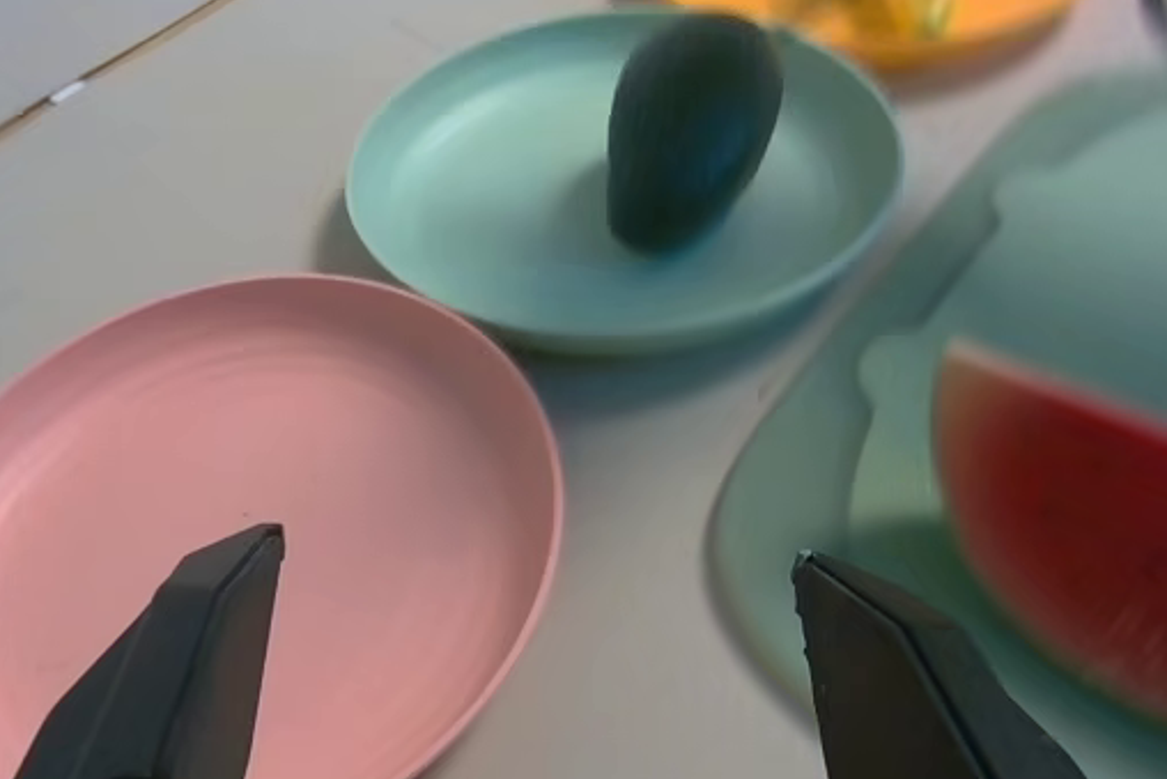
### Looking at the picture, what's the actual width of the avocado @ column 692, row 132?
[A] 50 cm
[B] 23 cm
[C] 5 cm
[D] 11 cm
C

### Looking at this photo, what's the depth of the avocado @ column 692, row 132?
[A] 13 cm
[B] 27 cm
B

